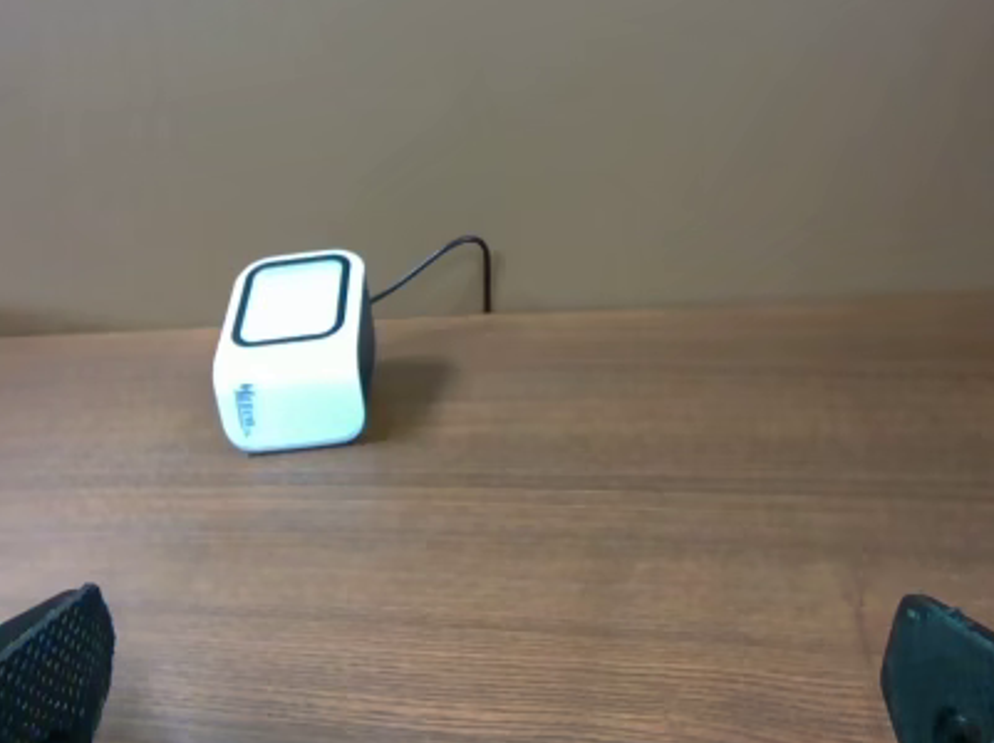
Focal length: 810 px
Question: how much left or right till im lined up with the white barcode scanner @ (x=293, y=360)
Round it.
Answer: Close to 12 cm to the left.

Question: the depth at the white barcode scanner @ (x=293, y=360)? Round it.
Answer: Around 48 cm.

